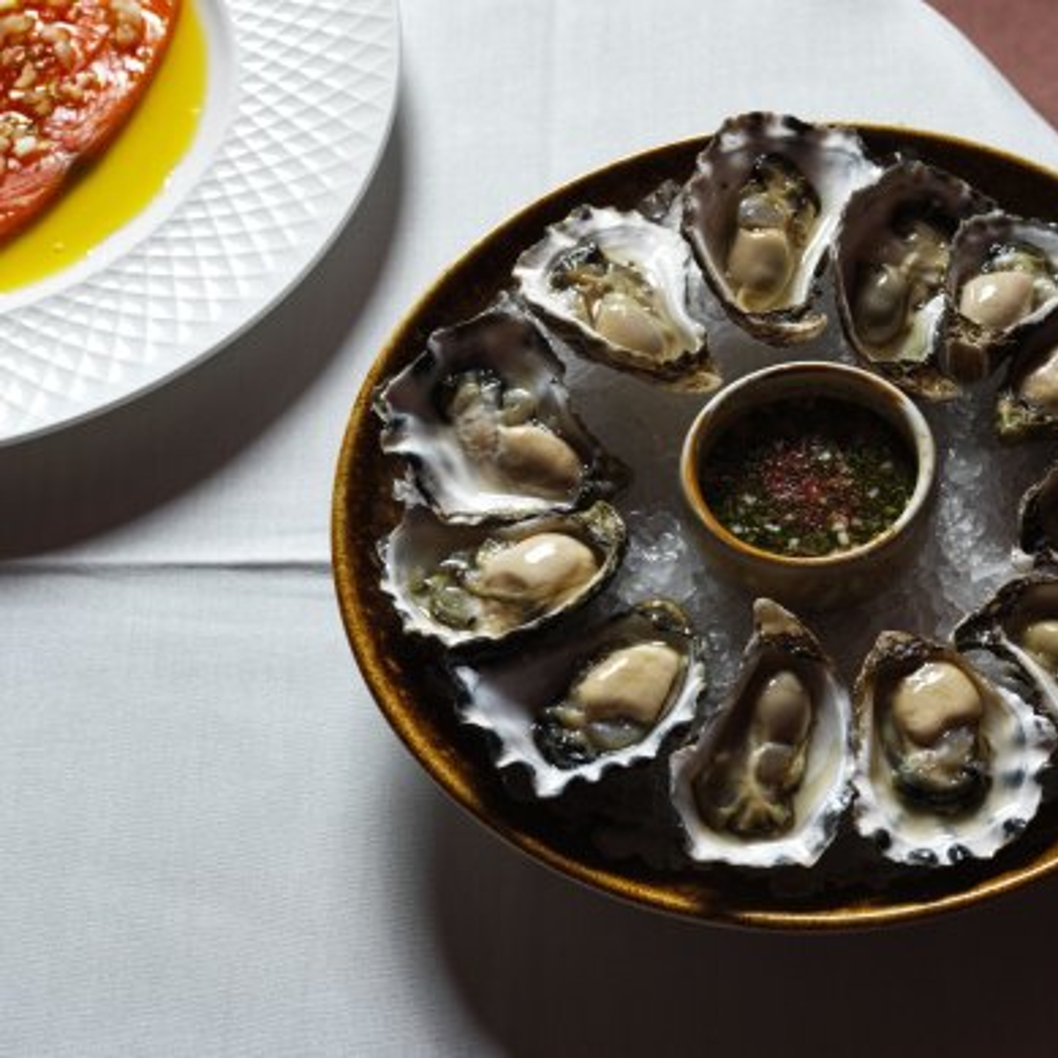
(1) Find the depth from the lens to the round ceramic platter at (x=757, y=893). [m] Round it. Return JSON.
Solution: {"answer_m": 0.72}
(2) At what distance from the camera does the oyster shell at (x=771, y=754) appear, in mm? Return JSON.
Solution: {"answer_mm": 736}
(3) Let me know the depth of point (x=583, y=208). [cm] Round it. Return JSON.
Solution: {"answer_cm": 82}
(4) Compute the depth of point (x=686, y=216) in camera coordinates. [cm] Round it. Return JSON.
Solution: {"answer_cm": 81}
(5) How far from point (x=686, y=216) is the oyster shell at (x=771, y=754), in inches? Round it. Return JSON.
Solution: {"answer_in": 8}
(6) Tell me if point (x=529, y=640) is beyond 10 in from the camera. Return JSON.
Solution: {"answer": true}
